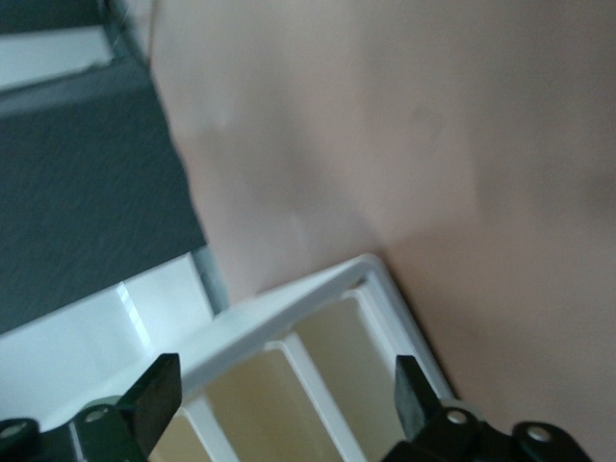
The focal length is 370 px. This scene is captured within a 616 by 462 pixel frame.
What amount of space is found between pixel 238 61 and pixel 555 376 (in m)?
0.344

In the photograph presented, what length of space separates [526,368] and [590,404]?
3.3 cm

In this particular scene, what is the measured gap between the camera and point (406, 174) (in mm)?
233

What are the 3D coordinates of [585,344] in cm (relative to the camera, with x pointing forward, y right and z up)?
(18.2, 13.5, -5.4)

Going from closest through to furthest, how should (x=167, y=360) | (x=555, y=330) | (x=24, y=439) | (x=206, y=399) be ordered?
1. (x=24, y=439)
2. (x=167, y=360)
3. (x=555, y=330)
4. (x=206, y=399)

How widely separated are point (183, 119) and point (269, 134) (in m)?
0.242

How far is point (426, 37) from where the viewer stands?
0.186 metres

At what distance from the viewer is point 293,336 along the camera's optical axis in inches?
9.55

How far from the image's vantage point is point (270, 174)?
1.249ft

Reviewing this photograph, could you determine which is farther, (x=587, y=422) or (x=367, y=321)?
(x=367, y=321)

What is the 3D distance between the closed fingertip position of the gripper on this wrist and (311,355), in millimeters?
91

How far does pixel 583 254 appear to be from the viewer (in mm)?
166

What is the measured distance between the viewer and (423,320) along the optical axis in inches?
10.83

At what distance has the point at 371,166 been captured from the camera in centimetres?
25.7

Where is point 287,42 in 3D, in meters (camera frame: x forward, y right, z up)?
(0.278, -0.018, 0.144)

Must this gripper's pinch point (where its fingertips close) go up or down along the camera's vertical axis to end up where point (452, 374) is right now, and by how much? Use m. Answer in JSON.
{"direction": "down", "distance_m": 0.041}

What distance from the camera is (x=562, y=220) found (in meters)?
0.168

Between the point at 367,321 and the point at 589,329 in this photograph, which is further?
the point at 367,321

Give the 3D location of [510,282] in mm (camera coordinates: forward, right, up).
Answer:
(203, 109, -26)

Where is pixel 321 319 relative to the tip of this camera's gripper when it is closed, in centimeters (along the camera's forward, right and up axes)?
(10.0, 1.8, 0.3)

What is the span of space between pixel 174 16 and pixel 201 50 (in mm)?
66

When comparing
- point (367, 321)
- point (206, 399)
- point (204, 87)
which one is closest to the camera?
point (206, 399)

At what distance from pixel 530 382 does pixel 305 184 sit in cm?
22.1

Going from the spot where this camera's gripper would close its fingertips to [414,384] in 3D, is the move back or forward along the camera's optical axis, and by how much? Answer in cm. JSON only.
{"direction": "back", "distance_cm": 4.0}

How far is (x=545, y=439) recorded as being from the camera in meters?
0.093

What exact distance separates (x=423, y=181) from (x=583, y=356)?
122 millimetres

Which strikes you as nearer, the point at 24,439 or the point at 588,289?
the point at 24,439
